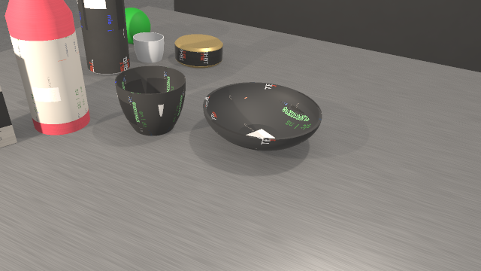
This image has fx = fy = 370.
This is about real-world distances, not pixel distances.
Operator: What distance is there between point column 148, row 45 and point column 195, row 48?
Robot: around 8.0 centimeters
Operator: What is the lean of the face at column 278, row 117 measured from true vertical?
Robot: around 59 deg
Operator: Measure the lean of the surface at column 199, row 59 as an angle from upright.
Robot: around 0 deg
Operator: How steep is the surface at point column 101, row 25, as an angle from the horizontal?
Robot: around 90 deg
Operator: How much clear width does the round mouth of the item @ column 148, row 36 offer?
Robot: around 4.9 centimeters
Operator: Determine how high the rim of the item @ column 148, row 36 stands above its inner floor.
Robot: around 3.7 centimeters
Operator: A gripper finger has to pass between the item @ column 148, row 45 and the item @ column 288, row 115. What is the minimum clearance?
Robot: around 20.6 centimeters
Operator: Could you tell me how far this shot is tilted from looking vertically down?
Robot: around 58 deg
